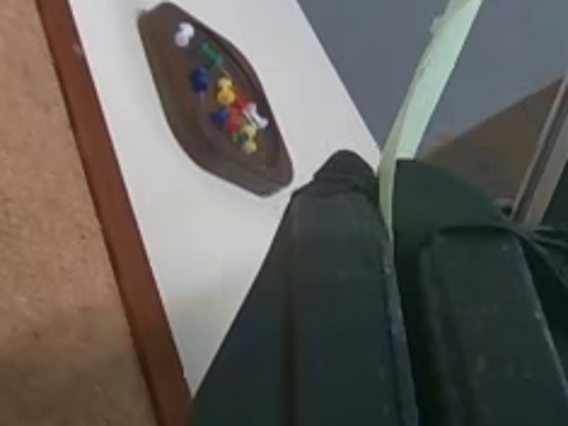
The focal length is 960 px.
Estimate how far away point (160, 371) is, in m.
0.271
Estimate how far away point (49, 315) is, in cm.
24.3
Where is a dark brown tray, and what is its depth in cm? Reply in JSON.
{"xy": [189, 107], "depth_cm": 39.1}
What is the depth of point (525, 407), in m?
0.060
